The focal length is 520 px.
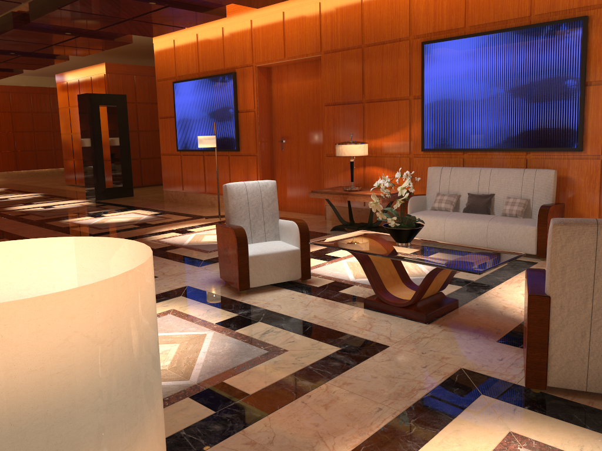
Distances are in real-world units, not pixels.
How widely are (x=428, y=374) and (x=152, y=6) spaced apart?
6.49 m

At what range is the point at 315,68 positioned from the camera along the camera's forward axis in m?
8.78

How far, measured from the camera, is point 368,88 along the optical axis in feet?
25.1

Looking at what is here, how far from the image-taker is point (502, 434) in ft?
7.95

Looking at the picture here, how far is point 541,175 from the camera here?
19.3 ft

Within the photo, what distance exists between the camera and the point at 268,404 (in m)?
2.76

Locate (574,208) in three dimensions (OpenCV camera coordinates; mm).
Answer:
(3114, 47, 5940)

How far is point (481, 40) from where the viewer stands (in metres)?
6.38

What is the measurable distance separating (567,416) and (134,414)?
8.54 ft

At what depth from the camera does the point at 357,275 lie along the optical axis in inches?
205

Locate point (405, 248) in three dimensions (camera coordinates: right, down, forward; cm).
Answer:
(83, 34, 413)

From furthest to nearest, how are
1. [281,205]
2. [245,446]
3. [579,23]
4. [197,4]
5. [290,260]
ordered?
[281,205] → [197,4] → [579,23] → [290,260] → [245,446]

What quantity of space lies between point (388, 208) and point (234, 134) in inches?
232

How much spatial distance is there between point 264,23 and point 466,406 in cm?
766

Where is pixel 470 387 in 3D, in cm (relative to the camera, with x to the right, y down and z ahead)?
(93, 101, 287)

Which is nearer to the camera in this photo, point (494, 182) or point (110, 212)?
point (494, 182)

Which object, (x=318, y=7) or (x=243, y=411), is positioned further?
(x=318, y=7)

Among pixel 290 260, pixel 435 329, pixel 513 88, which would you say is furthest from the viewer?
pixel 513 88

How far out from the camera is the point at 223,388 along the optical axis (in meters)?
2.94

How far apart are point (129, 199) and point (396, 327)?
9774 mm

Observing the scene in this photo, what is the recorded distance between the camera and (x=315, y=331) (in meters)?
3.75

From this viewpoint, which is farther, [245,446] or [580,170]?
[580,170]

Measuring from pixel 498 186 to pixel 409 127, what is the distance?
1.61 meters
